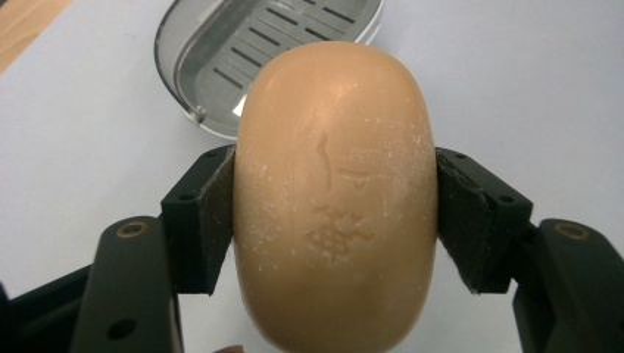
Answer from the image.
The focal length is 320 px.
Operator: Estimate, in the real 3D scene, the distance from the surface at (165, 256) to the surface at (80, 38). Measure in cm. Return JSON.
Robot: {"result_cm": 24}
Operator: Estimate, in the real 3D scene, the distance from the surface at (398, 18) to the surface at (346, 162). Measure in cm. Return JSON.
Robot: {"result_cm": 18}
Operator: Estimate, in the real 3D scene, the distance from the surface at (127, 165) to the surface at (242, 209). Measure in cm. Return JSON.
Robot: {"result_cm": 16}
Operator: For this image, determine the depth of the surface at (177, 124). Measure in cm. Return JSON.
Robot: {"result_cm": 21}
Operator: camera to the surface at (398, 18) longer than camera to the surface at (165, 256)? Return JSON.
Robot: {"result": true}
